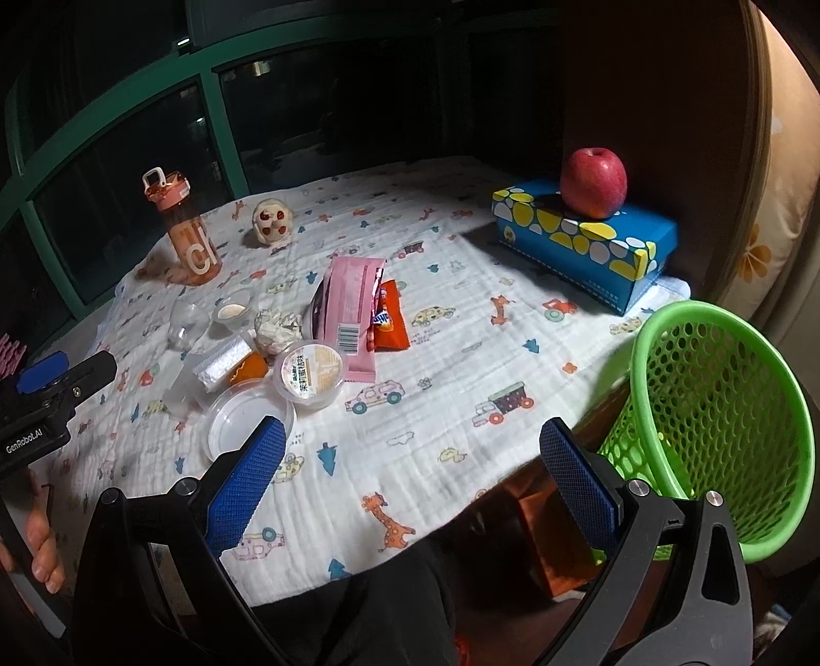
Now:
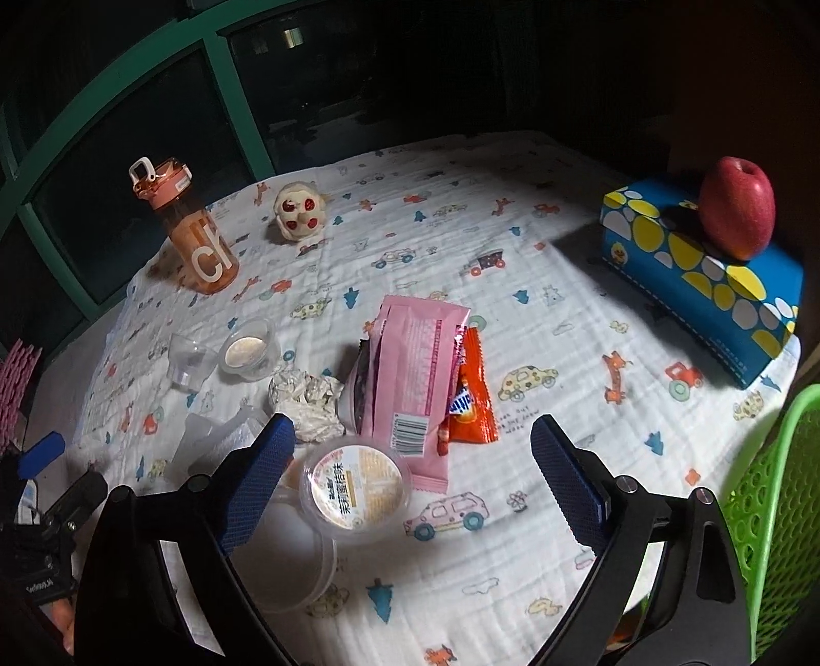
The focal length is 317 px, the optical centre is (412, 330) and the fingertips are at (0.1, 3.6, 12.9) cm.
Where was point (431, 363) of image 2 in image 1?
[361, 289]
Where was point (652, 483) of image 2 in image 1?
[530, 371]
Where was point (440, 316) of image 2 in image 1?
[366, 263]
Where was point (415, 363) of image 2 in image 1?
[351, 290]
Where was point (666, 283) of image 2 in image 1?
[541, 246]
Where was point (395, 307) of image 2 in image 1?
[340, 261]
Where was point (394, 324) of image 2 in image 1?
[339, 269]
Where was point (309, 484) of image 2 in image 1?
[280, 374]
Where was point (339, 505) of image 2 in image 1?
[299, 385]
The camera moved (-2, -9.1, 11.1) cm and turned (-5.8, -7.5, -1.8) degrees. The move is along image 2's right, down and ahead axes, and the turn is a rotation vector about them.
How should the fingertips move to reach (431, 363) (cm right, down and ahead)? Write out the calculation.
In image 1: (361, 289)
Lens distortion: small
Without the rotation = (361, 289) rotated by (5.8, 7.5, 1.8) degrees = (404, 256)
Parallax in y = 256 - 363 = -107 px
Pixels from centre = 256 - 330 = -74 px
Depth = (focal length * move down - pixels from centre * move ahead) / parallax = (317 * (-9.1) - (-74) * 11.1) / (-107) = (-2884.7 - (-821.4)) / (-107) = -2063.3 / (-107) = 19.3 cm
Right of the camera = (x - centre x) * depth / focal length = (431 - 412) * 19.3 / 317 = 1.2 cm
Down from the camera = (y - centre y) * depth / focal length = (363 - 330) * 19.3 / 317 = 2.0 cm
Offset = (right, down, depth) - fingertips = (1.2, 2.0, 19.3) - (0.1, 3.6, 12.9) = (1.1, -1.6, 6.4) cm
Between the fingers? no
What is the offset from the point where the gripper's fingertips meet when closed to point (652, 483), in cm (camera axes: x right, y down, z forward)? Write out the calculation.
In image 1: (530, 371)
Lens distortion: too large to triangulate
Depth by eye: about 15.0 cm
Right of the camera: about 16.3 cm
Down from the camera: about 10.4 cm
Offset = (right, down, depth) - fingertips = (16.3, 10.4, 15.0) - (0.1, 3.6, 12.9) = (16.2, 6.8, 2.1) cm
Between the fingers? no
